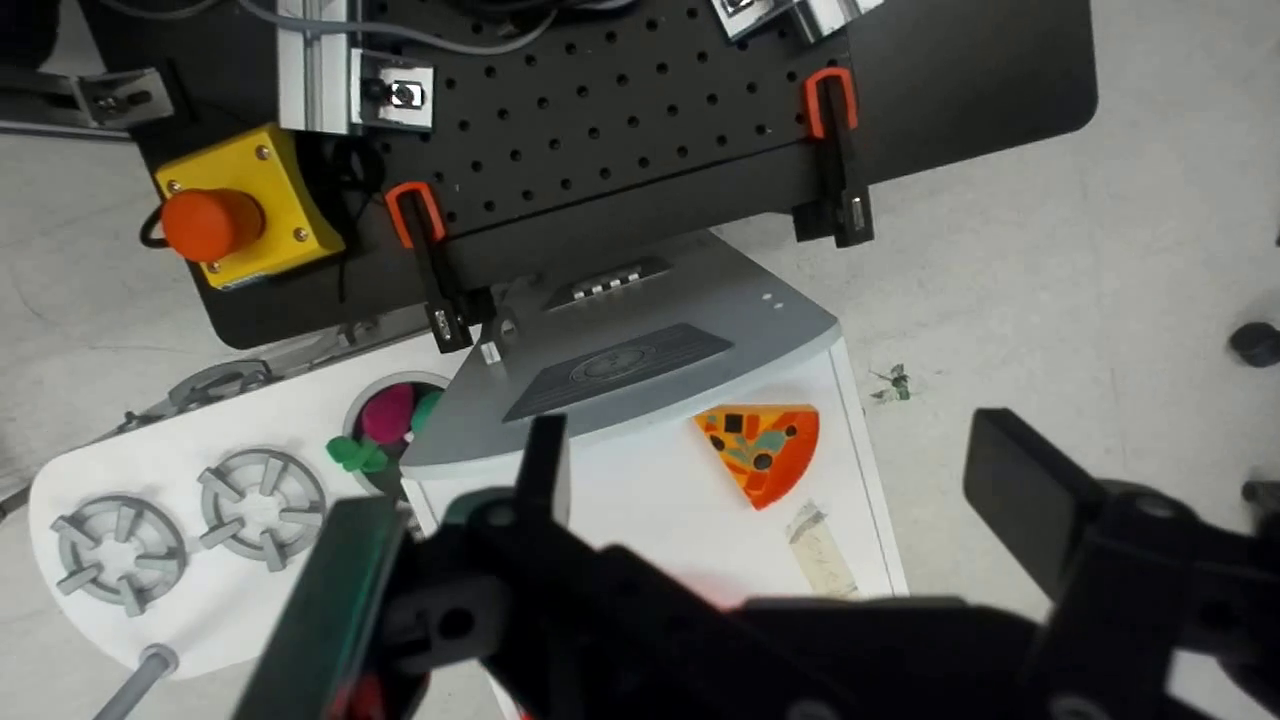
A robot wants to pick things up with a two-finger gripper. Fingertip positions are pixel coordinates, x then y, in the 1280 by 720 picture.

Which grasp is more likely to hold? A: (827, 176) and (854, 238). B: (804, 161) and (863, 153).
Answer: B

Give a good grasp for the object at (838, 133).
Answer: [[804, 163], [862, 151]]

